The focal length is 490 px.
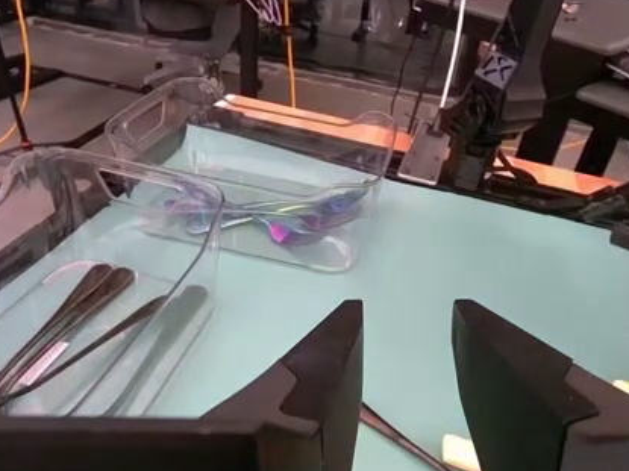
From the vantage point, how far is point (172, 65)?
3.06 meters

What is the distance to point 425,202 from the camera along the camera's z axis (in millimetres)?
579

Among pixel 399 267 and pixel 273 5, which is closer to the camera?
pixel 399 267

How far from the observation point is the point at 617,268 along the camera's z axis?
504mm

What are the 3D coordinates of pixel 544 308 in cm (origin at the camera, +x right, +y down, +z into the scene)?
(22.0, 7.0, 45.0)

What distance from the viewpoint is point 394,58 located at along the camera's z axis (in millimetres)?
3438

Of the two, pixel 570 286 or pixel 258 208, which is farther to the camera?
pixel 258 208

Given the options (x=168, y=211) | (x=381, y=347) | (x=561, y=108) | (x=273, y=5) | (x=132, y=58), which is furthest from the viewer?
(x=132, y=58)

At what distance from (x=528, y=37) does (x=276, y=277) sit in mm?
346

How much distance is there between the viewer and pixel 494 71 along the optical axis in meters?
0.51

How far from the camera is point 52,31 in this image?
3.55m

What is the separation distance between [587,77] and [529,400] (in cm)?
94.3

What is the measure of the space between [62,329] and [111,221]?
14.5 centimetres

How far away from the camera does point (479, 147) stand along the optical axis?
0.56 metres

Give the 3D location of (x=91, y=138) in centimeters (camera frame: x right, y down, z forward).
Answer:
(-103.0, -45.3, 238.0)

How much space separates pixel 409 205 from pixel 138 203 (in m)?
0.30

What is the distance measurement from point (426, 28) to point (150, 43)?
285.1cm

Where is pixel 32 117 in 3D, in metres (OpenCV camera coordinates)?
(-1.363, -0.576, 2.505)

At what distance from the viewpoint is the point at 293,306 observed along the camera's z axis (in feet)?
1.42

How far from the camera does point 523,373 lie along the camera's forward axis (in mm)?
68

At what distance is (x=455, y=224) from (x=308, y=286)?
7.81 inches

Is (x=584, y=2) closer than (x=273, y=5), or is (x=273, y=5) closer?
(x=584, y=2)

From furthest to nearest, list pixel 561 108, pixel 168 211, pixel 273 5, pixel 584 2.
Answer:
pixel 273 5 → pixel 584 2 → pixel 561 108 → pixel 168 211
